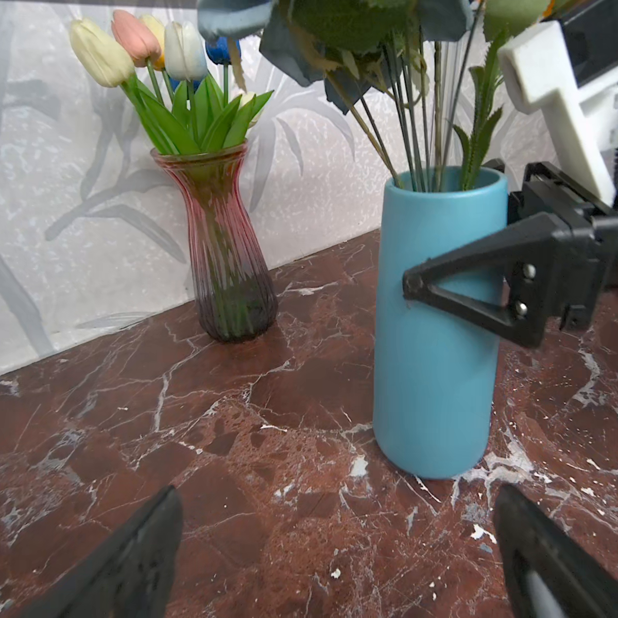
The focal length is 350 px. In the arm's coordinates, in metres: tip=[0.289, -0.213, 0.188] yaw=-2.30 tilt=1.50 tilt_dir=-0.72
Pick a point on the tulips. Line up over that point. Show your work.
Tulips: at (143, 43)
Where the gripper would land: below the picture
Gap right in the picture ≈ -0.169 m
Gap up in the picture ≈ 0.340 m
Picture right, in the arm's axes = (cos(yaw), sin(yaw)) = (cos(-2.30), sin(-2.30)) = (-0.666, -0.746)
Picture up, in the arm's axes = (-sin(yaw), cos(yaw)) = (0.746, -0.666)
Move = gap right × picture right + gap up × picture up = -0.169 × (-0.666, -0.746) + 0.340 × (0.746, -0.666) = (0.366, -0.100) m
Target = tip + move = (0.289, -0.213) + (0.366, -0.100) = (0.655, -0.313) m
Distance to move = √(0.366² + (-0.100)²) = 0.379 m
Lined up before the move (within 0.02 m)? 0.379 ≥ 0.02, so no
